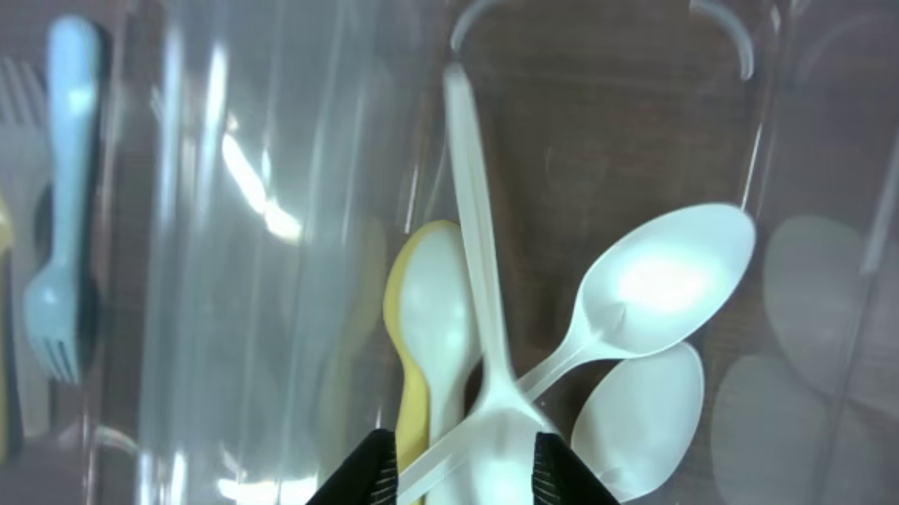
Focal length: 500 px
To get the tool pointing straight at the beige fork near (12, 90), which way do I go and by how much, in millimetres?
Left: 201 mm, up: 54 mm
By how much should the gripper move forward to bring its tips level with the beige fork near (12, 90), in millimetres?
158 mm
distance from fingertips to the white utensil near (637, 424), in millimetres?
94 mm
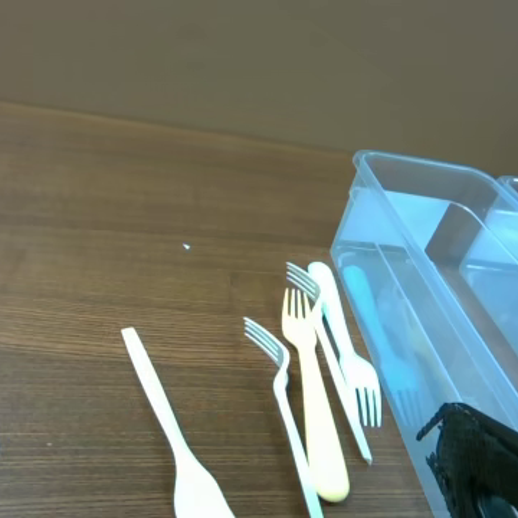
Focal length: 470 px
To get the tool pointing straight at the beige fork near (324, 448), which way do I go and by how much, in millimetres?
Right: 63 mm, down: 145 mm
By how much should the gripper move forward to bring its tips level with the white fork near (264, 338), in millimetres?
209 mm
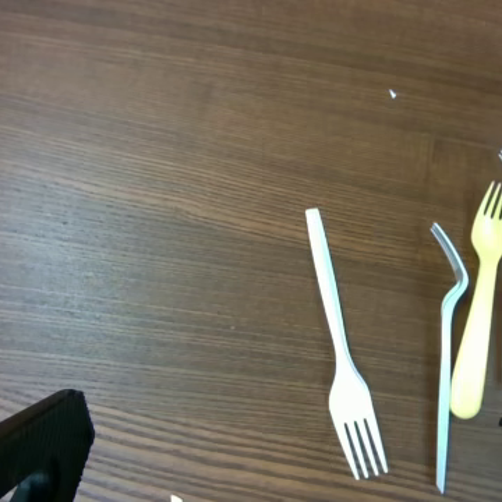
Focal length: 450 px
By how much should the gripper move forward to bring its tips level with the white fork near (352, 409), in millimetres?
136 mm
